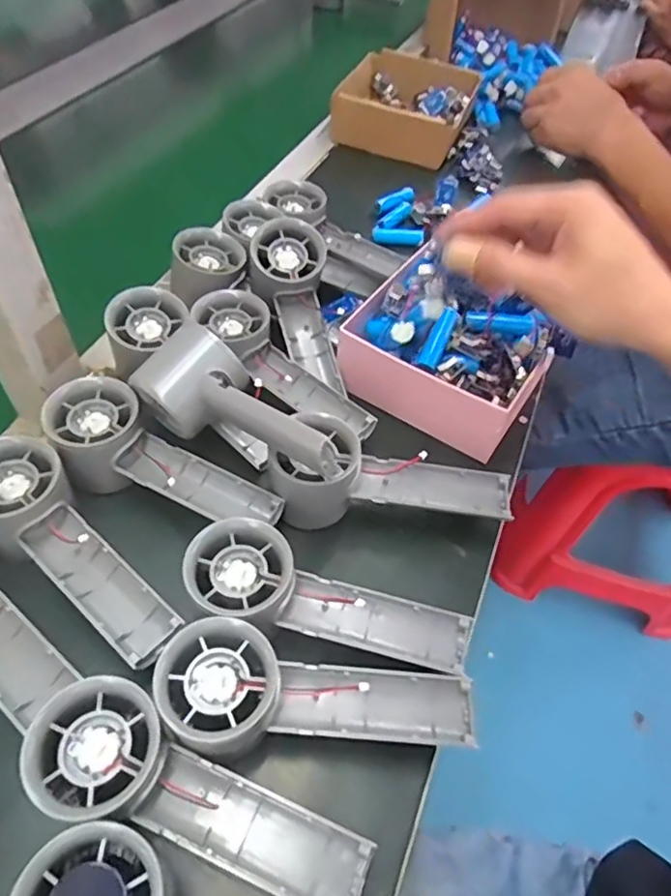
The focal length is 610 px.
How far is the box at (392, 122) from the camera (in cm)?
75.0
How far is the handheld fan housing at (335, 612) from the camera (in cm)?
33.7
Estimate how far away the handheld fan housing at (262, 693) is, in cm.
30.6
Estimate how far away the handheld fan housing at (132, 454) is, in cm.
39.9
